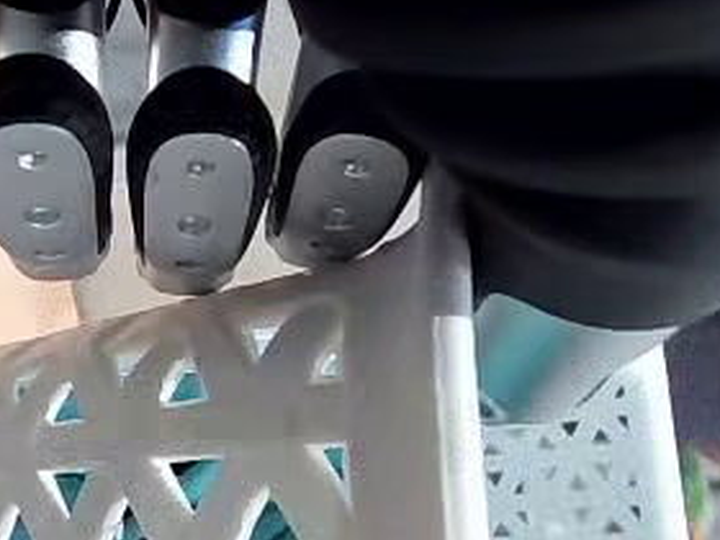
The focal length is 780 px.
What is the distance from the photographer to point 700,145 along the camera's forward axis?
0.060 m

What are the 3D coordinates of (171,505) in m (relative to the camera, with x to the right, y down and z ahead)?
(-0.026, 0.032, 0.103)

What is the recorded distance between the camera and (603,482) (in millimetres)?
219

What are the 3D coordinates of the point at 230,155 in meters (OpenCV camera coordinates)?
(-0.016, -0.014, 0.097)

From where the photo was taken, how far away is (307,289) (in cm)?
10.5

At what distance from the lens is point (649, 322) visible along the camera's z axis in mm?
88

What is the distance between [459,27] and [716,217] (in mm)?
27

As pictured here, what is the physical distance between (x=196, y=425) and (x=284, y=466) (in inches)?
0.62

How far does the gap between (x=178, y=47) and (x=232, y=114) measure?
0.017 metres

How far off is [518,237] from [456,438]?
23mm

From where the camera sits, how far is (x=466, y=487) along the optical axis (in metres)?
0.086

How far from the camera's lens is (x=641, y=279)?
0.079 meters

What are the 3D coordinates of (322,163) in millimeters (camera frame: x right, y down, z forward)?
(-5, -13, 95)

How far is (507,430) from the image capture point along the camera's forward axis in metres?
0.223

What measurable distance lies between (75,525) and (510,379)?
2.62 inches

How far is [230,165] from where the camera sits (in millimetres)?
99

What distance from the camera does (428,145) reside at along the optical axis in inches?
2.90

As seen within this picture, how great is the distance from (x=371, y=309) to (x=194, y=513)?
37 millimetres
